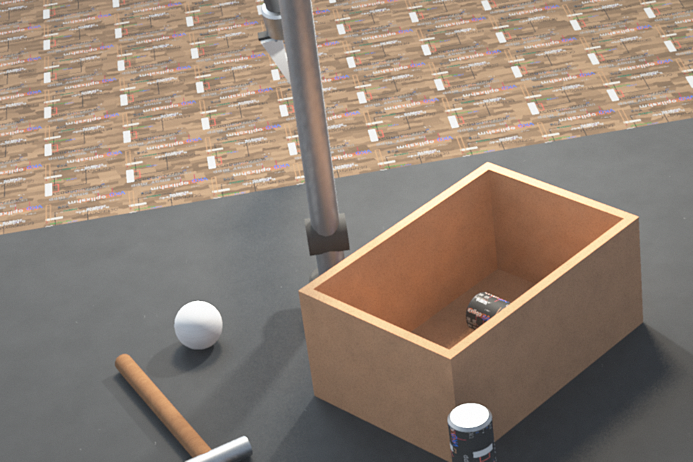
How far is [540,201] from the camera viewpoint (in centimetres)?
271.5

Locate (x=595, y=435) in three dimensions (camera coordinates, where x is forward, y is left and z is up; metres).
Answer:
(2.510, -0.315, -0.259)

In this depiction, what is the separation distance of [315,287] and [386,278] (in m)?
0.141

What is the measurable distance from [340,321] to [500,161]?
0.671 meters

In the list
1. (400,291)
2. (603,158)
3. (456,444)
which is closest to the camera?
(456,444)

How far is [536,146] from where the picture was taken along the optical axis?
10.275ft

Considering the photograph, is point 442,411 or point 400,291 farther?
point 400,291

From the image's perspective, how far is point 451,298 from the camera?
278.8 centimetres

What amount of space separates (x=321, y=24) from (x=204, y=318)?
2.773 meters

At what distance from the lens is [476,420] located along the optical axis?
234.8 centimetres

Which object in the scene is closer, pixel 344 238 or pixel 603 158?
pixel 344 238

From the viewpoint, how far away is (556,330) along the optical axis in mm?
2551

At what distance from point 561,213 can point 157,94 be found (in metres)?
2.627

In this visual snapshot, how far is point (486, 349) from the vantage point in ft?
8.025

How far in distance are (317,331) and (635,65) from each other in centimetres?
262.3

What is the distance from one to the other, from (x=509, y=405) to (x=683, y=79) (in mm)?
2560

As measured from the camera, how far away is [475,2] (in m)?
5.422

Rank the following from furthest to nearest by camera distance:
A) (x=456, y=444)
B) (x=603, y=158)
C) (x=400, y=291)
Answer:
1. (x=603, y=158)
2. (x=400, y=291)
3. (x=456, y=444)

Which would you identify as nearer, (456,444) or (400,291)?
(456,444)

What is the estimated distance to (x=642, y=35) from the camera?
515.1 cm

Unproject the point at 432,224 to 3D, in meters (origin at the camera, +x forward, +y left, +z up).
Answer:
(2.702, -0.116, 0.009)

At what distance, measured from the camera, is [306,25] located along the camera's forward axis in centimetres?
249.9

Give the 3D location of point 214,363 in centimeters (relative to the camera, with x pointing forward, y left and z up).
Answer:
(273.7, 18.2, -18.3)
